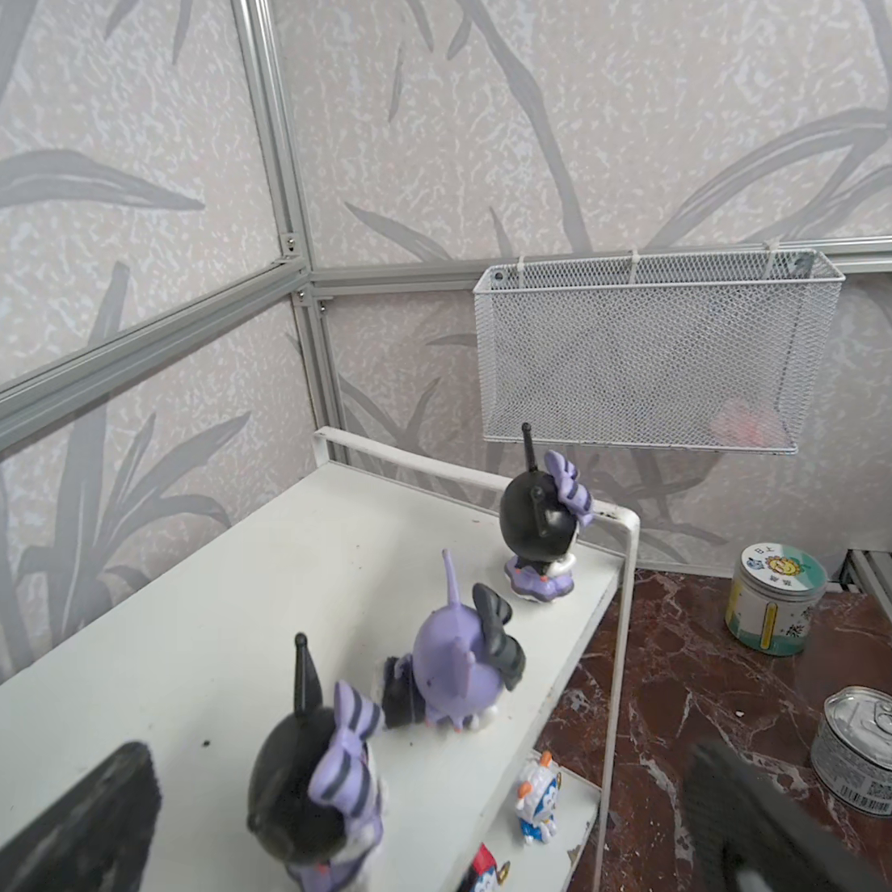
Operator: Looking at this image, would you say the black-headed purple toy @ column 545, row 502 sits more than 200 mm from the gripper's fingertips in a direct line? (yes/no)
Robot: No.
Operator: In terms of horizontal position, does the gripper sit left of the blue-white toy @ column 540, row 781? (yes/no)
Robot: Yes.
Operator: Say whether the blue-white toy @ column 540, row 781 appears up or down from the black-headed purple toy @ column 545, row 502 in the image.
Robot: Down.
